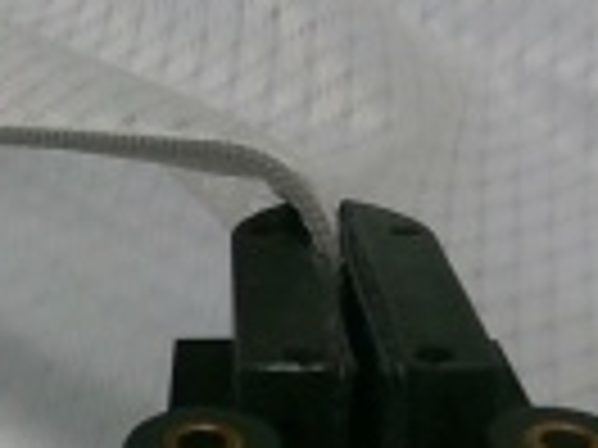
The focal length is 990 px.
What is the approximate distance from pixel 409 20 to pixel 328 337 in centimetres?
11.3

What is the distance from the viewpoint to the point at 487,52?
6.97 inches

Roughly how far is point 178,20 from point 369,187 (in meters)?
0.049

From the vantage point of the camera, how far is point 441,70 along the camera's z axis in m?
0.175

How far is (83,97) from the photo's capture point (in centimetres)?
16.3

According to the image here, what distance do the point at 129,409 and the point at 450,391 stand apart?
0.210 feet

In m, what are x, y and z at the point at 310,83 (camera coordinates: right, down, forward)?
(0.002, -0.024, 0.171)

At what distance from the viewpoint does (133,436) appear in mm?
71

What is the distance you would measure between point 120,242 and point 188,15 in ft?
0.159

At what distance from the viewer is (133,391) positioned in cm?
13.2

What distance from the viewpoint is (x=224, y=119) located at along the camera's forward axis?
16.6 centimetres

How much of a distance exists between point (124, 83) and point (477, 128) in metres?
0.061

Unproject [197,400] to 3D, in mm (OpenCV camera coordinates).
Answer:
(-9, 15, 84)

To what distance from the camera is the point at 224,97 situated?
0.171 meters

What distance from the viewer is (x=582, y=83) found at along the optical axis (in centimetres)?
17.3

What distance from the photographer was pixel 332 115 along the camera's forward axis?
0.168 meters

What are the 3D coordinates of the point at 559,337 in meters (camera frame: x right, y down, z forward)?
(0.039, 0.017, 0.150)

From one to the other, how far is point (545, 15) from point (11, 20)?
9.9 cm
